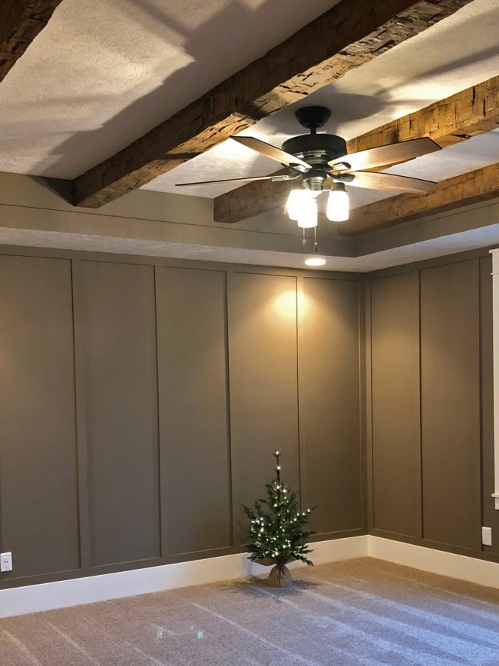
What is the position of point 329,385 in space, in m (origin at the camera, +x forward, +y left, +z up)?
(6.59, -0.68, -0.45)

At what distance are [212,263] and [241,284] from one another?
313 millimetres

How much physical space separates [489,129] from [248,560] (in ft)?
12.7

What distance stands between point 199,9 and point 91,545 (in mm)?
3911

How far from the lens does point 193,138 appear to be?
3.42 meters

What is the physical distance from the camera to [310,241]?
5.85 metres

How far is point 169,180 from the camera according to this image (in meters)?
4.85

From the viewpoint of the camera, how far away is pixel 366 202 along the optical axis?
5.48 metres

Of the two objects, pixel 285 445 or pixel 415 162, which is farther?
pixel 285 445

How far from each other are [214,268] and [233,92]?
9.69ft

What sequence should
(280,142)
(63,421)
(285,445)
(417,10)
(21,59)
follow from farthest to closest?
(285,445), (63,421), (280,142), (21,59), (417,10)

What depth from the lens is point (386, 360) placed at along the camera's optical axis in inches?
257

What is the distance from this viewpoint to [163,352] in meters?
5.75

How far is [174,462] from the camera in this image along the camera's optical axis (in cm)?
575

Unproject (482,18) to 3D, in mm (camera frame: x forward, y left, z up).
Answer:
(2662, -815, 1103)

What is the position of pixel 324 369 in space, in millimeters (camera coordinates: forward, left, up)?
(6561, -636, -308)

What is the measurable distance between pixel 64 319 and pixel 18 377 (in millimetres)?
507

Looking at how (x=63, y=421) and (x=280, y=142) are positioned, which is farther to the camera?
(x=63, y=421)

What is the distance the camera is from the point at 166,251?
5.54m

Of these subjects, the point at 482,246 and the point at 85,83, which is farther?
the point at 482,246

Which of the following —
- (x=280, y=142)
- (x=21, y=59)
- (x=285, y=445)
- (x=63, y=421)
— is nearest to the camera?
(x=21, y=59)

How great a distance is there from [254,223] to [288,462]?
6.60 feet

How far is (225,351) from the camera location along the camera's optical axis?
19.8 ft
